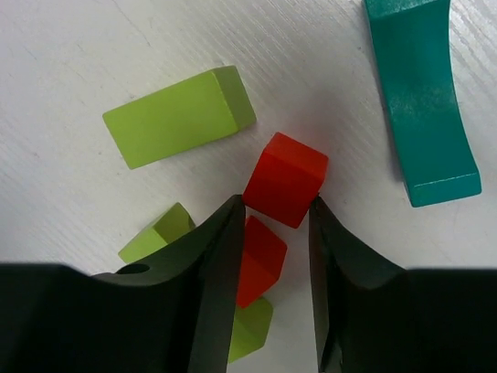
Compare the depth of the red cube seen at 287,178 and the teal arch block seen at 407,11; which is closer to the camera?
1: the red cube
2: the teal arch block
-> 2: the teal arch block
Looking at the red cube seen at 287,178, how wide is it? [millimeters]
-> 25 mm
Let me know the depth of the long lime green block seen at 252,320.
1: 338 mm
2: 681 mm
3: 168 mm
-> 3: 168 mm
